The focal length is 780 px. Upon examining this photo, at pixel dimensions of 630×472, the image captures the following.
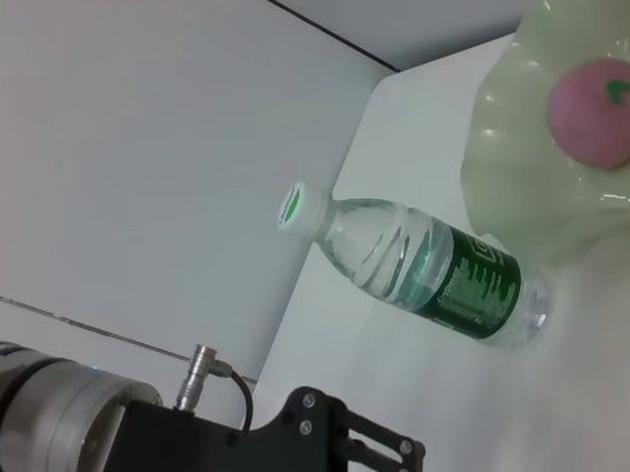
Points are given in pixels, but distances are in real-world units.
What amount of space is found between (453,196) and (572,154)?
177 millimetres

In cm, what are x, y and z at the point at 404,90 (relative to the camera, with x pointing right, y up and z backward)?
(9.5, 15.4, -82.1)

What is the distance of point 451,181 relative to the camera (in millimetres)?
658

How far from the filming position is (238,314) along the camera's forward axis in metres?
0.877

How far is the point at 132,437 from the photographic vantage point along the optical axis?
1.125 ft

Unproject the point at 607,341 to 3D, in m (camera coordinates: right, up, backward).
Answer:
(0.162, -0.058, -0.431)

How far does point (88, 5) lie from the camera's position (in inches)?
31.20

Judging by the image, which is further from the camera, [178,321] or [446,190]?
[178,321]

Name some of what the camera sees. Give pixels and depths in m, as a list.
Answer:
- bottle (424, 267): 0.449 m

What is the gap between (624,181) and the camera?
46.3cm

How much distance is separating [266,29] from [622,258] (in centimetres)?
53.1

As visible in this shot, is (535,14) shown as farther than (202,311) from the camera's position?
No

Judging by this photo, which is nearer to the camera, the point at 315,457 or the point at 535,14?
the point at 315,457

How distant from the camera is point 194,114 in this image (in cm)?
83.9

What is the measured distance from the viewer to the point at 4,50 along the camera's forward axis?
76.9cm

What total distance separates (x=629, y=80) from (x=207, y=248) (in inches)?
20.28

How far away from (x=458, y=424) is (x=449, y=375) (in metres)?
0.041

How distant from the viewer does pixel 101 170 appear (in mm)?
811
